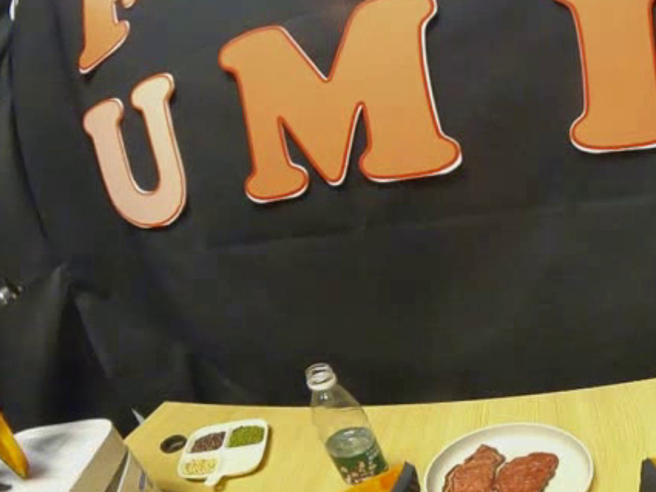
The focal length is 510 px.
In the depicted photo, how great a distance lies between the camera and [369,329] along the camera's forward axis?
835 millimetres

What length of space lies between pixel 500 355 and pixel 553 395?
0.410 ft

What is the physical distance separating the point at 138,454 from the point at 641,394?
88.9 cm

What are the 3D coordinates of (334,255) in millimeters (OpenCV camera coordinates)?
(10, 17, 812)

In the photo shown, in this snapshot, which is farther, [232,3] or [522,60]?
[232,3]

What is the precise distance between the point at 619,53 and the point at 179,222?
821 millimetres

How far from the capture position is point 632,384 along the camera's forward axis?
1.930 ft

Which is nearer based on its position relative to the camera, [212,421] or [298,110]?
[298,110]

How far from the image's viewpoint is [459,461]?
1.829 ft

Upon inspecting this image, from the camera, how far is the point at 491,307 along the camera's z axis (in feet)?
2.384

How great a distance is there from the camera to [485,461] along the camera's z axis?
53.5 centimetres

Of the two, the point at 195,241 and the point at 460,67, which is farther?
the point at 195,241

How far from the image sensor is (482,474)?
0.515m

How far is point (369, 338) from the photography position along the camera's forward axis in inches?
33.15

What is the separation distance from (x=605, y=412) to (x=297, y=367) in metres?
0.578

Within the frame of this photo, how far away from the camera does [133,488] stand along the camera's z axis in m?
0.509

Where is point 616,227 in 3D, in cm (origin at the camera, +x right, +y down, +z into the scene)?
(39.9, -3.2, 60.5)
